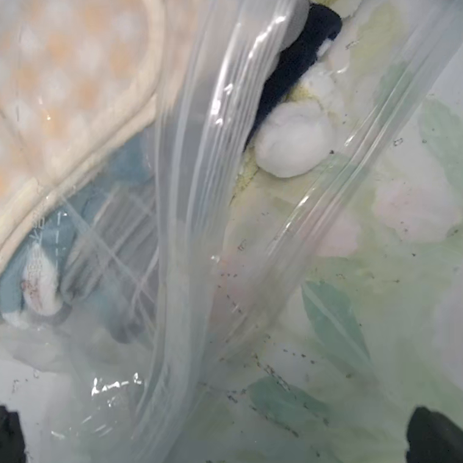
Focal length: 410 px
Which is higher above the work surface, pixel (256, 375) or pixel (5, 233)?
pixel (5, 233)
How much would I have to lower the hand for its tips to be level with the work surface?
roughly 158 mm
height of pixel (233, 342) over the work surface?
roughly 0 mm
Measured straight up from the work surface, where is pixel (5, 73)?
roughly 138 mm
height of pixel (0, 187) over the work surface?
roughly 124 mm
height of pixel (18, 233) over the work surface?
roughly 112 mm
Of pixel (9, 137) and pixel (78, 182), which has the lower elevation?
pixel (78, 182)
